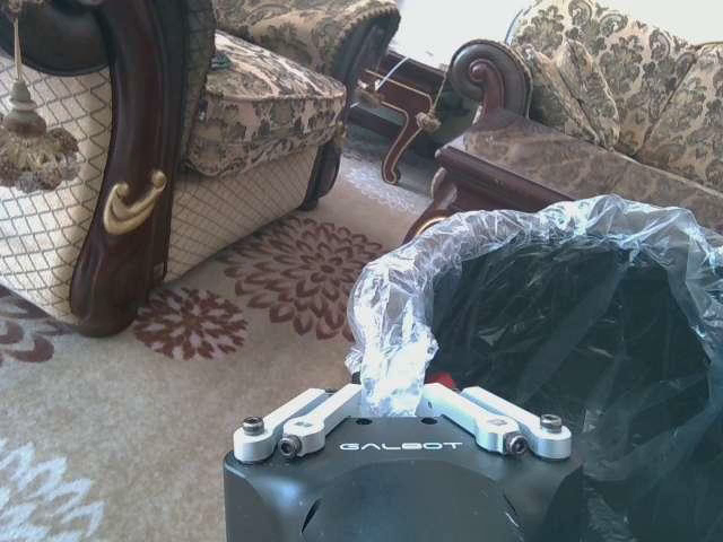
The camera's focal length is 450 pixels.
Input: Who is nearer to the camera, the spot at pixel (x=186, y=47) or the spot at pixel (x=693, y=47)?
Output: spot at pixel (x=186, y=47)
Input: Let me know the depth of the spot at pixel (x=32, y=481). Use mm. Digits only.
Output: 561
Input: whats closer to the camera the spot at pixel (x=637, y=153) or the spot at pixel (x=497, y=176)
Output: spot at pixel (x=497, y=176)
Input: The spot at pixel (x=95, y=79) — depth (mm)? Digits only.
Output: 542
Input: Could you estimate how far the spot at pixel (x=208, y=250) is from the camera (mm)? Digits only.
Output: 970
